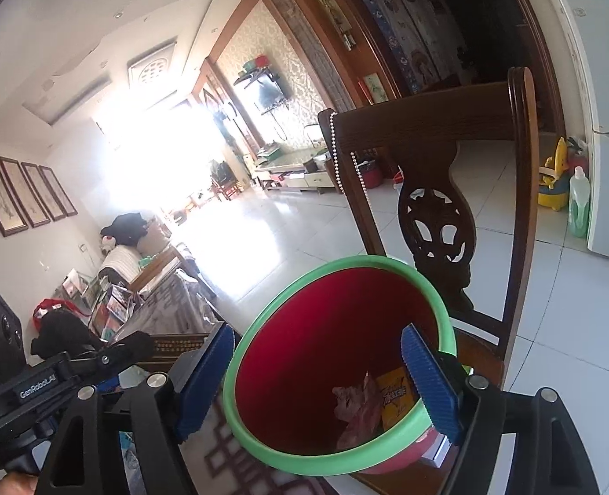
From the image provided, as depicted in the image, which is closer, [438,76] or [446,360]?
[446,360]

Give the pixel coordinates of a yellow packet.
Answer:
[393, 397]

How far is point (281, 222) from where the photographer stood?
2.833 m

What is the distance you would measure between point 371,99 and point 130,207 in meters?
3.409

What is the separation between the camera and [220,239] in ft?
11.170

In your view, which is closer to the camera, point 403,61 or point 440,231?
point 440,231

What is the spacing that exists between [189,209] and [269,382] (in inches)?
203.21

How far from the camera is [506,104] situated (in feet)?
0.822

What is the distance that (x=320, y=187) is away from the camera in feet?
9.416

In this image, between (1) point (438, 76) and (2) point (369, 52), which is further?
(1) point (438, 76)

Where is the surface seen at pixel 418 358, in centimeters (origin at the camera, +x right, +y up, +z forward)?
(4.3, -4.2, 9.0)

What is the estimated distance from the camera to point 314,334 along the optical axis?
376mm

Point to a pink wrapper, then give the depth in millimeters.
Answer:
(359,409), 350 millimeters

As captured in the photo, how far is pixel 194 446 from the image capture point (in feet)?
0.885

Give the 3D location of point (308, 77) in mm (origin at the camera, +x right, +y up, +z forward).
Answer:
(16, 1716, 2352)

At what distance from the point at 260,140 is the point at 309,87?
171.9 cm

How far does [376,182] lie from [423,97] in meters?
2.090

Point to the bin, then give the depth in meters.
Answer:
(361, 459), 0.149 meters

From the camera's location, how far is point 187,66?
3196 millimetres

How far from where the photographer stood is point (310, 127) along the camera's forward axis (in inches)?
113.83
